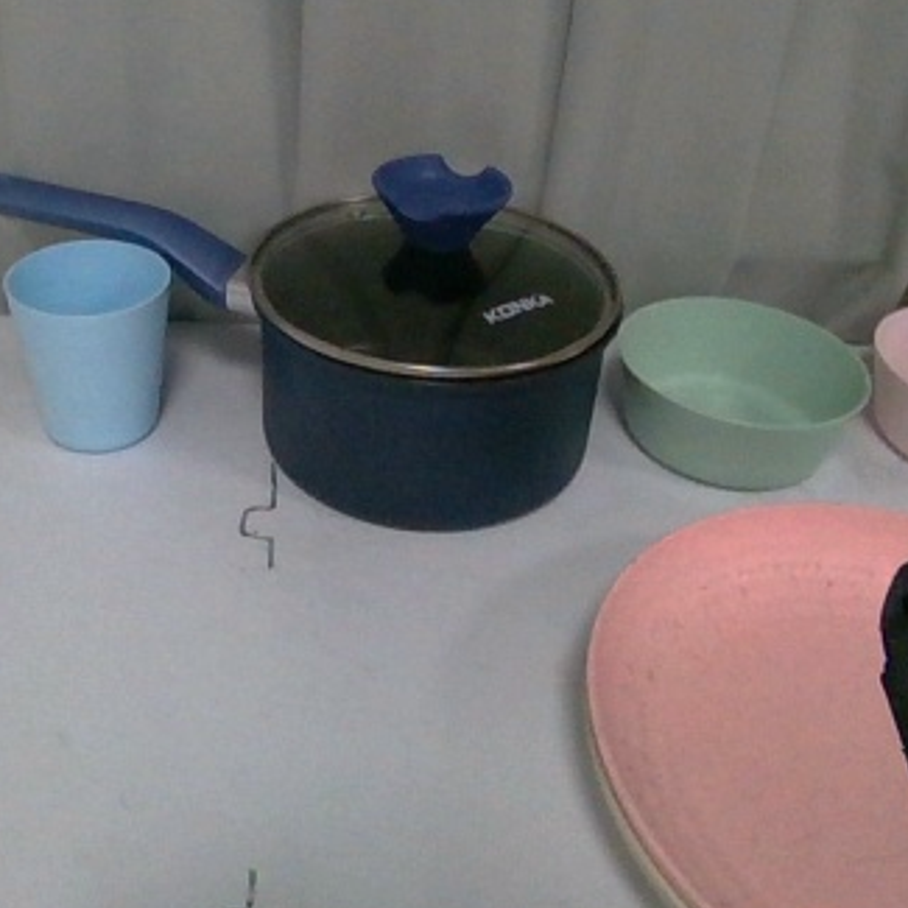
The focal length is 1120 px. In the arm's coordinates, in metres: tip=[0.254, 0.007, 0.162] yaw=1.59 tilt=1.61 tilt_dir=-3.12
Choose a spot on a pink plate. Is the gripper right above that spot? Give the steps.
Pink plate: at (747, 744)
Spot straight below the gripper: below the picture
Error right in the picture ≈ 0.157 m
Error up in the picture ≈ 0.200 m
Picture right, in the arm's axes = (cos(yaw), sin(yaw)) = (cos(1.59), sin(1.59)) = (-0.019, 1.000)
Picture up, in the arm's axes = (-sin(yaw), cos(yaw)) = (-1.000, -0.019)
Move = error right × picture right + error up × picture up = 0.157 × (-0.019, 1.000) + 0.200 × (-1.000, -0.019) = (-0.203, 0.153) m
Goal = tip + move = (0.254, 0.007) + (-0.203, 0.153) = (0.051, 0.160) m
Distance to move = √((-0.203)² + 0.153²) = 0.254 m
Lined up (within 0.02 m)? 0.254 ≥ 0.02, so no
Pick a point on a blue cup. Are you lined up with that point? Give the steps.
Blue cup: at (76, 345)
Spot straight below the gripper: below the picture
Error right in the picture ≈ -0.103 m
Error up in the picture ≈ 0.359 m
Picture right, in the arm's axes = (cos(yaw), sin(yaw)) = (cos(1.59), sin(1.59)) = (-0.019, 1.000)
Picture up, in the arm's axes = (-sin(yaw), cos(yaw)) = (-1.000, -0.019)
Move = error right × picture right + error up × picture up = -0.103 × (-0.019, 1.000) + 0.359 × (-1.000, -0.019) = (-0.357, -0.110) m
Goal = tip + move = (0.254, 0.007) + (-0.357, -0.110) = (-0.103, -0.103) m
Distance to move = √((-0.357)² + (-0.110)²) = 0.374 m
Lined up (within 0.02 m)? 0.374 ≥ 0.02, so no
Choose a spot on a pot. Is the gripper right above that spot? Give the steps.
Pot: at (476, 403)
Spot straight below the gripper: below the picture
Error right in the picture ≈ 0.068 m
Error up in the picture ≈ 0.310 m
Picture right, in the arm's axes = (cos(yaw), sin(yaw)) = (cos(1.59), sin(1.59)) = (-0.019, 1.000)
Picture up, in the arm's axes = (-sin(yaw), cos(yaw)) = (-1.000, -0.019)
Move = error right × picture right + error up × picture up = 0.068 × (-0.019, 1.000) + 0.310 × (-1.000, -0.019) = (-0.311, 0.062) m
Goal = tip + move = (0.254, 0.007) + (-0.311, 0.062) = (-0.057, 0.069) m
Distance to move = √((-0.311)² + 0.062²) = 0.317 m
Lined up (within 0.02 m)? 0.317 ≥ 0.02, so no
